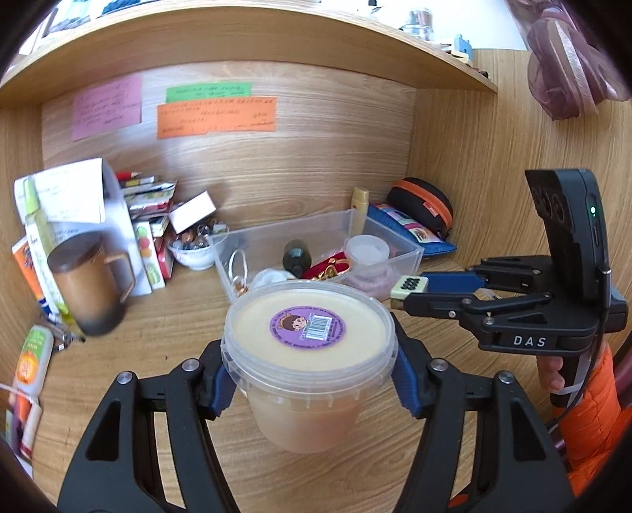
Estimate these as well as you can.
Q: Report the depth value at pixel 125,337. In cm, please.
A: 22cm, roughly.
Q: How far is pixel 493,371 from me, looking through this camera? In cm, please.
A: Estimated at 22cm.
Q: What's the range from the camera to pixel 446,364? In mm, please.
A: 73mm.
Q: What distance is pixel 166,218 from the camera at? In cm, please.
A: The depth is 30cm.
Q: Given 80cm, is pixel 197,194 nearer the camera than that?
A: Yes
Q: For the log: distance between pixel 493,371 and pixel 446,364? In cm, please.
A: roughly 25cm
